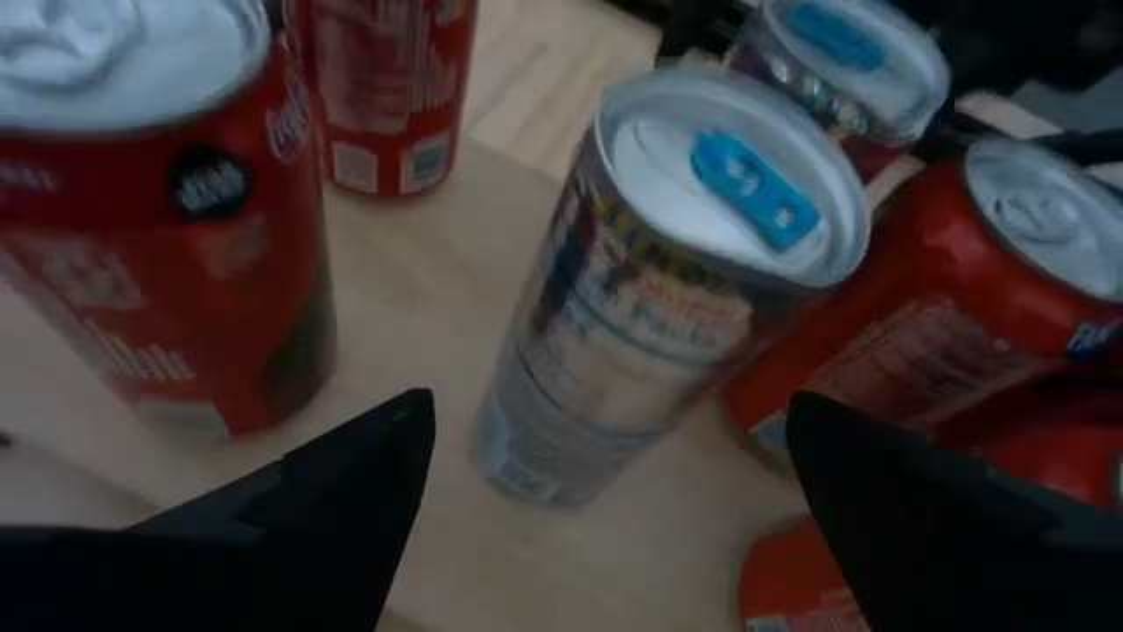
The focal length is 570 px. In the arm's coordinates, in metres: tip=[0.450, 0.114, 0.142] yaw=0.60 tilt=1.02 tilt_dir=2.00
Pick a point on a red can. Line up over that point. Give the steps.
Red can: at (979, 299)
Where the gripper would land: (516, 558)
Error right in the picture ≈ 0.089 m
Error up in the picture ≈ 0.037 m
Picture right, in the arm's axes = (cos(yaw), sin(yaw)) = (cos(0.60), sin(0.60)) = (0.825, 0.565)
Picture up, in the arm's axes = (-sin(yaw), cos(yaw)) = (-0.565, 0.825)
Move = error right × picture right + error up × picture up = 0.089 × (0.825, 0.565) + 0.037 × (-0.565, 0.825) = (0.053, 0.081) m
Goal = tip + move = (0.450, 0.114) + (0.053, 0.081) = (0.503, 0.195) m
Length of the move = √(0.053² + 0.081²) = 0.097 m
Lined up already (within 0.02 m)? 0.097 ≥ 0.02, so no
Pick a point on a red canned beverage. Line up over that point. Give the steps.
Red canned beverage: at (165, 257)
Where the gripper would land: (516, 558)
Error right in the picture ≈ -0.087 m
Error up in the picture ≈ 0.021 m
Picture right, in the arm's axes = (cos(yaw), sin(yaw)) = (cos(0.60), sin(0.60)) = (0.825, 0.565)
Picture up, in the arm's axes = (-sin(yaw), cos(yaw)) = (-0.565, 0.825)
Move = error right × picture right + error up × picture up = -0.087 × (0.825, 0.565) + 0.021 × (-0.565, 0.825) = (-0.084, -0.032) m
Goal = tip + move = (0.450, 0.114) + (-0.084, -0.032) = (0.366, 0.082) m
Length of the move = √((-0.084)² + (-0.032)²) = 0.090 m
Lined up already (within 0.02 m)? 0.090 ≥ 0.02, so no
